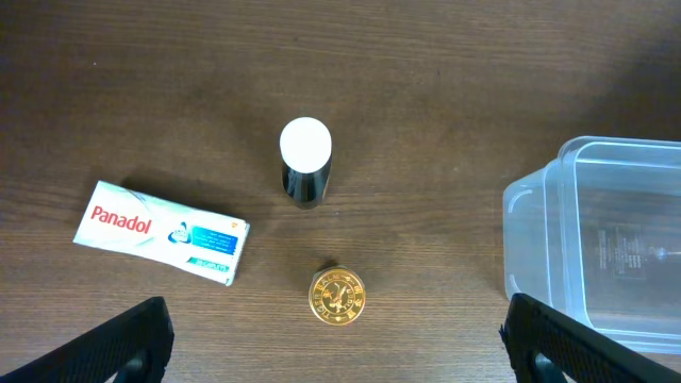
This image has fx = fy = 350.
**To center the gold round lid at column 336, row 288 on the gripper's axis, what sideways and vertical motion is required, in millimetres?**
The gripper should go 3 mm to the left and 96 mm down.

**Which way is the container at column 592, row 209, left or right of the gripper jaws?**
Should be right.

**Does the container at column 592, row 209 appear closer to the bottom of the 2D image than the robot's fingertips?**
No.

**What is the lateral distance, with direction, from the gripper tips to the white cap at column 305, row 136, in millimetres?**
Around 20 mm to the left.

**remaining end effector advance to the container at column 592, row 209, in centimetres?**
21.3 cm along the approach axis.

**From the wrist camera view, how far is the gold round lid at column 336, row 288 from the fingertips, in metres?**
It measures 0.152 m.

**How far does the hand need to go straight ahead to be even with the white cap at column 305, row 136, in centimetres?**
Looks like 12.4 cm.

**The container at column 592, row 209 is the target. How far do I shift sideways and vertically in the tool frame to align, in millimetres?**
The alignment correction needed for the container at column 592, row 209 in the gripper frame is 237 mm to the right and 84 mm down.

